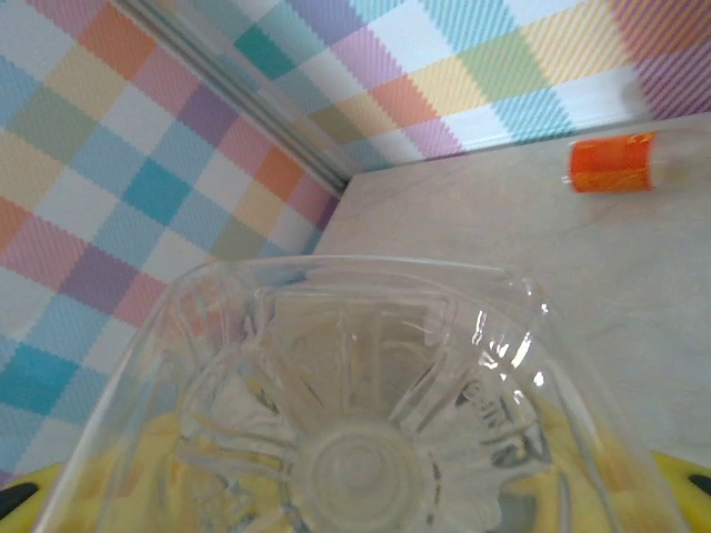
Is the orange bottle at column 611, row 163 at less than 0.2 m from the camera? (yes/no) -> no
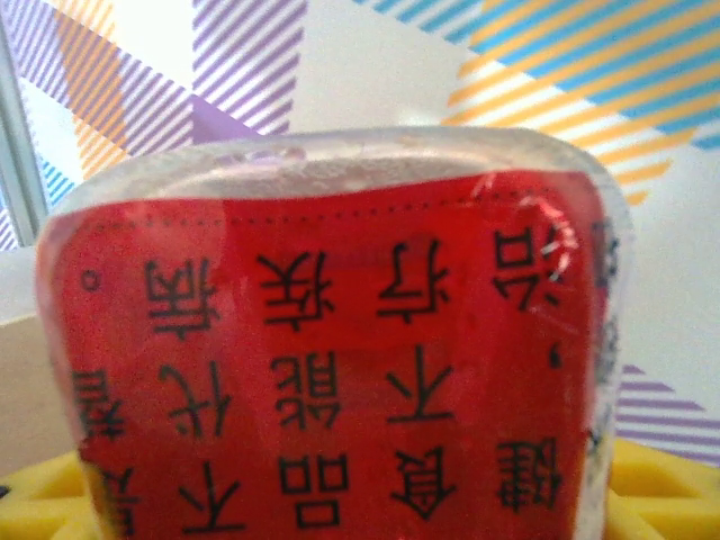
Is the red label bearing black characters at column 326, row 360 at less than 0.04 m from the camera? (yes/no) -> no
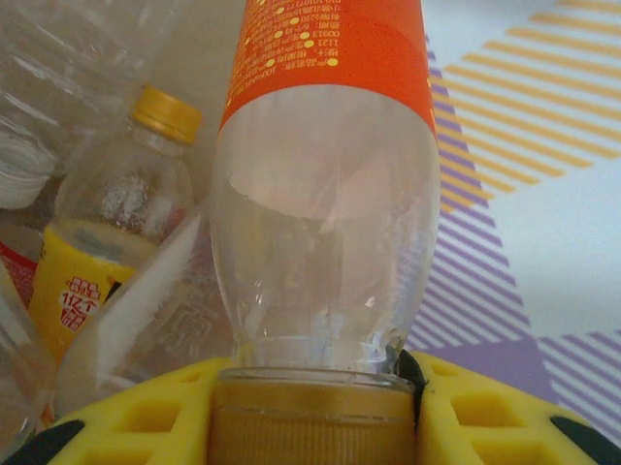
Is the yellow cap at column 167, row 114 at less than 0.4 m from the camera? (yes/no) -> yes
